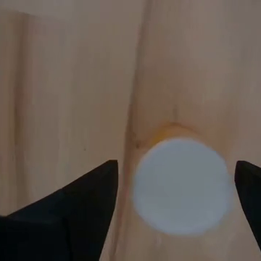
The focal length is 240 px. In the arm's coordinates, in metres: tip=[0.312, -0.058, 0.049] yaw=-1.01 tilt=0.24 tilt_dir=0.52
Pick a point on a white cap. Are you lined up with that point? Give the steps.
White cap: at (180, 186)
Where the gripper would land: (181, 173)
Gap right in the picture ~ -0.002 m
Gap up in the picture ~ -0.003 m
Picture right, in the arm's axes = (cos(yaw), sin(yaw)) = (cos(-1.01), sin(-1.01)) = (0.532, -0.847)
Picture up, in the arm's axes = (-sin(yaw), cos(yaw)) = (0.847, 0.532)
Move = gap right * picture right + gap up * picture up = -0.002 * (0.532, -0.847) + (-0.003) * (0.847, 0.532) = (-0.004, 0.000) m
New position = tip + move = (0.312, -0.058) + (-0.004, 0.000) = (0.308, -0.058) m
Length of the move = sqrt((-0.004)**2 + 0.000**2) = 0.004 m
Lined up (within 0.02 m)? 0.004 < 0.02, so yes
